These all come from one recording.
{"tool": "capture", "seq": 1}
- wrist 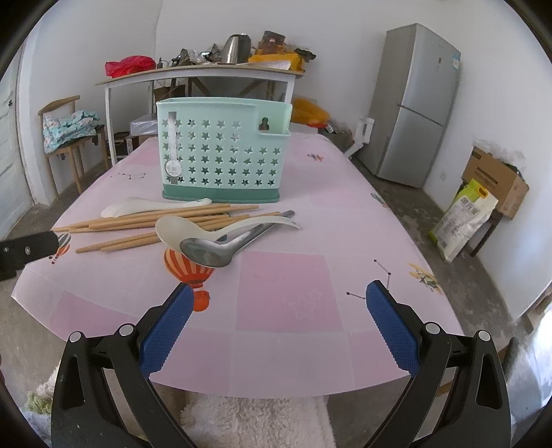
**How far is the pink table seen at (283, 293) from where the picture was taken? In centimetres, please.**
17.9

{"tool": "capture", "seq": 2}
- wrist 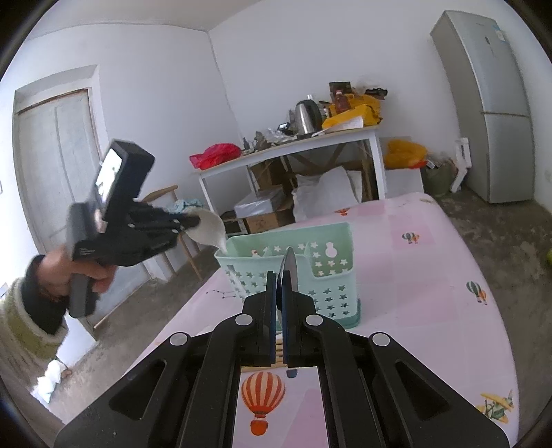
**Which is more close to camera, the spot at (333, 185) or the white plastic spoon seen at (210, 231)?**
white plastic spoon seen at (210, 231)

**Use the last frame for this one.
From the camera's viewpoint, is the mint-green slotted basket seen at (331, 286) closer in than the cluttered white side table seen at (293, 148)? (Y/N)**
Y

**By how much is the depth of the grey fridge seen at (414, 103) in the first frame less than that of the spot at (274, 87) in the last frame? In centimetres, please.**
53.9

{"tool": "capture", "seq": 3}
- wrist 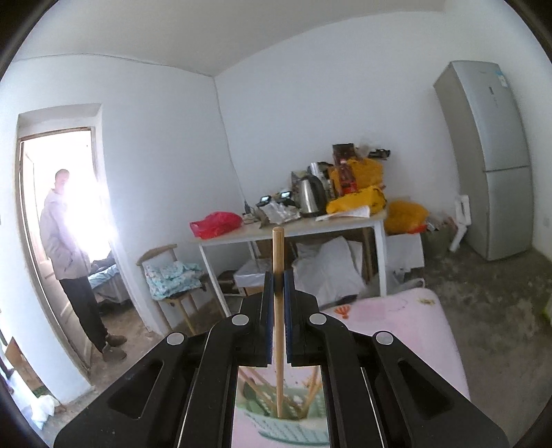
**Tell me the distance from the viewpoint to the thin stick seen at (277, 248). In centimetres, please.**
13.0

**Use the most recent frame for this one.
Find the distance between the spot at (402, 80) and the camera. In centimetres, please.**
140.4

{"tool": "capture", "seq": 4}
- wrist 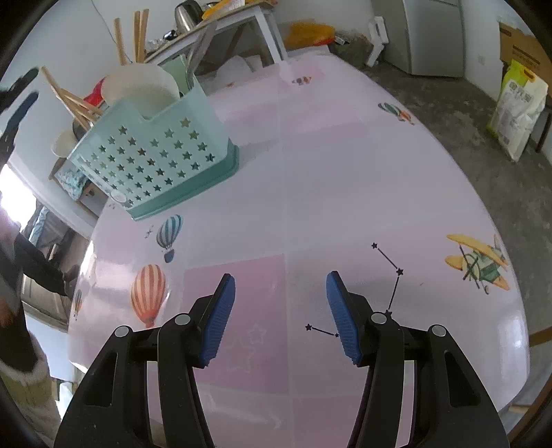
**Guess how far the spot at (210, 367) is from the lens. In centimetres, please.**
11.8

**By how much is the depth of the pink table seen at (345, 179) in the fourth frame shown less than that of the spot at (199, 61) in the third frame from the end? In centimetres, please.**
152.9

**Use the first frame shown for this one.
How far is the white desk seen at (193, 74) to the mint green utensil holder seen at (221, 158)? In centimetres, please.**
85.3

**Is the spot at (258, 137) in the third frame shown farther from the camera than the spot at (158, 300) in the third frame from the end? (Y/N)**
Y

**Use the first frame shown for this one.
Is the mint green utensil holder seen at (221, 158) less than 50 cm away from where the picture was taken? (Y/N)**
Y

